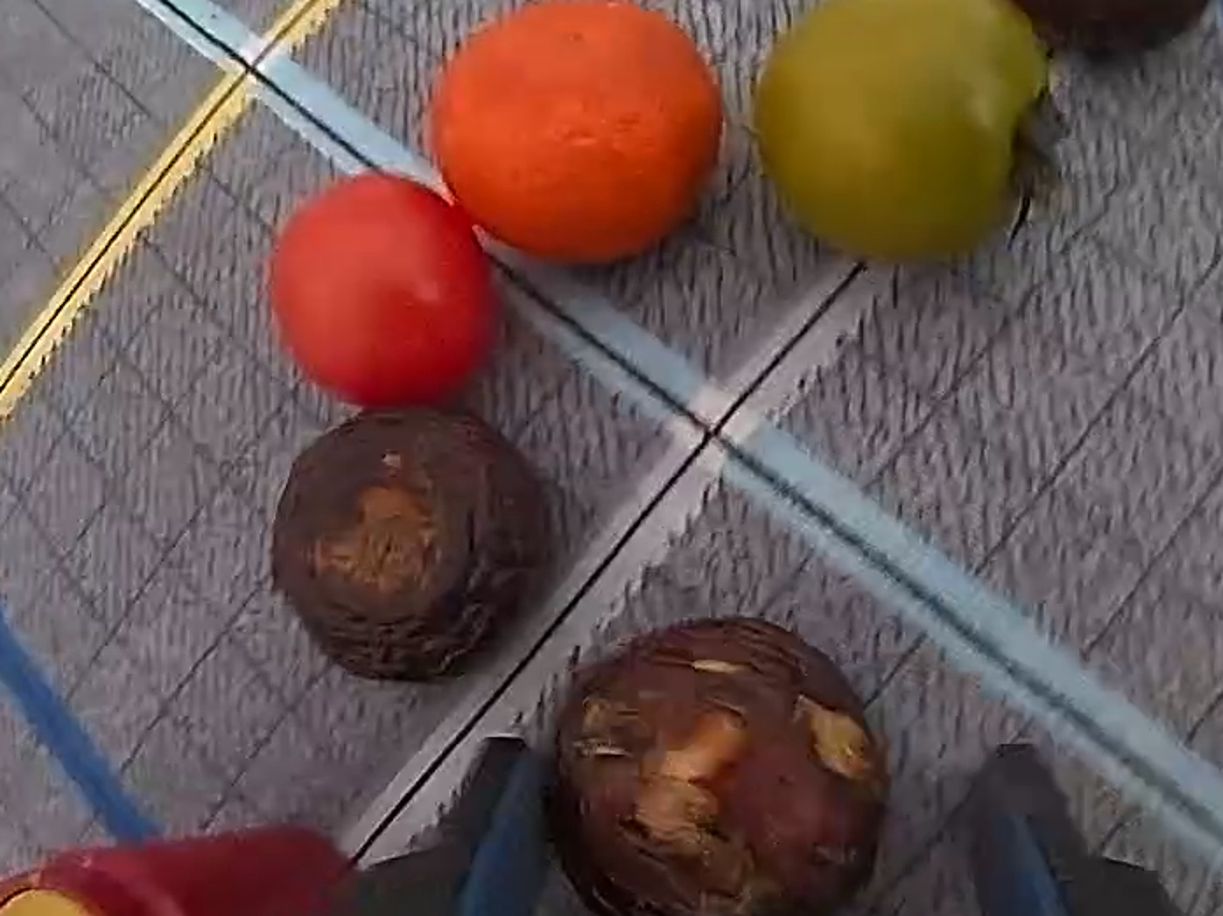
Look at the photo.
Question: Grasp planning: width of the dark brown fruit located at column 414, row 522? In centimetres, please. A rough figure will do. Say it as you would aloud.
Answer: three centimetres

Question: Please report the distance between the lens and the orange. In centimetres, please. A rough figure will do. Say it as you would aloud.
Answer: twelve centimetres

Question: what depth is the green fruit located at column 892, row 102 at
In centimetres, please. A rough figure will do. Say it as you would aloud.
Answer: eleven centimetres

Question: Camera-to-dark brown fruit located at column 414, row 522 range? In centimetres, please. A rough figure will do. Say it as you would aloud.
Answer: twelve centimetres

